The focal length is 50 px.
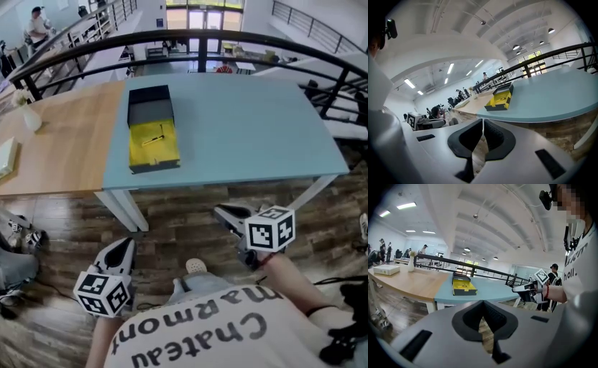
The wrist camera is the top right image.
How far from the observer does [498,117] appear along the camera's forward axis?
371 mm

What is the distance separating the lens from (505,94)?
58.7 cm

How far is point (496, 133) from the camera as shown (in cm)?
6.7

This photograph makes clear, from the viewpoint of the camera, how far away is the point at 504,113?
368 mm

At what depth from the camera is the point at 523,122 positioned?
0.248 meters

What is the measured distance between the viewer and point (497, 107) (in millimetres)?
435

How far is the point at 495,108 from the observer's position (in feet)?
1.469

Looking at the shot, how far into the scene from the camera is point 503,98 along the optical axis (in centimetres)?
53.4

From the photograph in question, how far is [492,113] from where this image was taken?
441 millimetres
